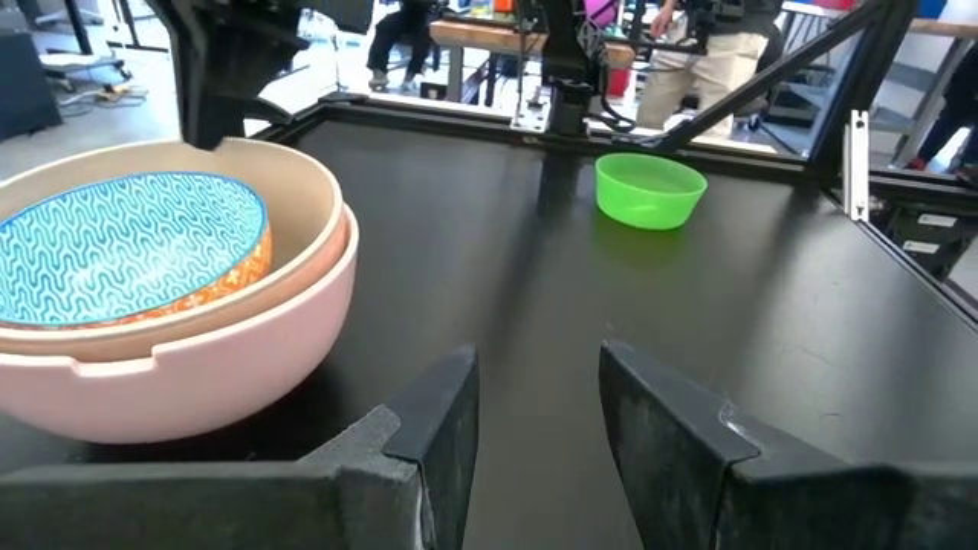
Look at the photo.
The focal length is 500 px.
What's the approach distance from the fingertips to the beige bowl located at 314,200? Answer: 18.8 centimeters.
What's the approach distance from the fingertips to the pink bowl located at 231,359? Answer: 8.3 centimeters.
Where's the pink bowl located at 231,359 relative to the claw, left or right? Answer: Left.
Is the beige bowl located at 314,200 further left than the gripper is? Return a boolean. Answer: True
